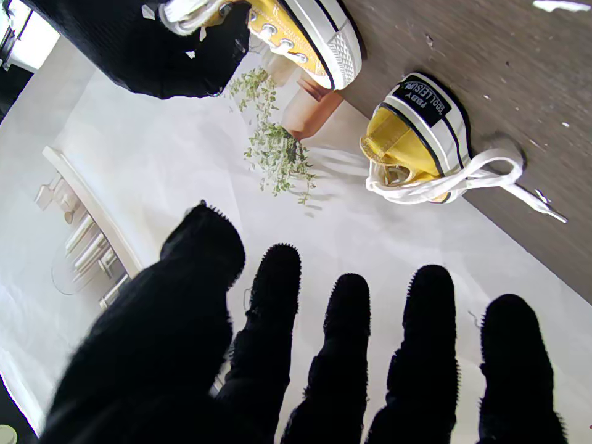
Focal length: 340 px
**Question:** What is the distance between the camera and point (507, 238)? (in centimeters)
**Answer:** 45.7

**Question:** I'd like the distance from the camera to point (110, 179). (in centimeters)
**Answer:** 80.0

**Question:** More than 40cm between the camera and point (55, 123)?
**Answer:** Yes

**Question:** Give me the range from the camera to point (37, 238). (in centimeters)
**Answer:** 88.8

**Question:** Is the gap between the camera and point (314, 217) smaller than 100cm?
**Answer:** Yes

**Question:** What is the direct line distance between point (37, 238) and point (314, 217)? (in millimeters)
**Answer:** 743

